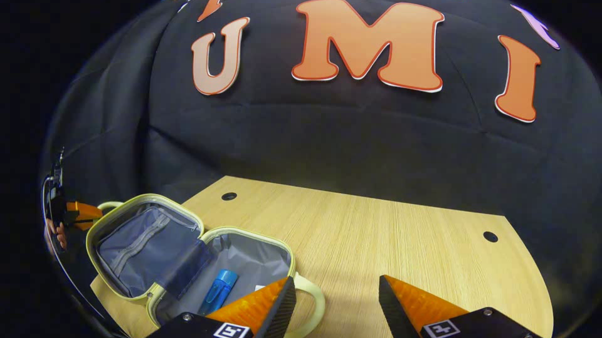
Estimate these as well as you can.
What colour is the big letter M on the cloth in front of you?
Orange
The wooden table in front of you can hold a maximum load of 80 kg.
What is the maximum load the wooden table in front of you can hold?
80 kg
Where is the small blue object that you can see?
The blue object is inside the open case.
From the camera, how far is the case near (180, 257)?
Approx. 30.6 cm
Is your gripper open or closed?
My gripper is open.
Say the depth of the blue tube near (219, 290).
Approx. 29.0 cm
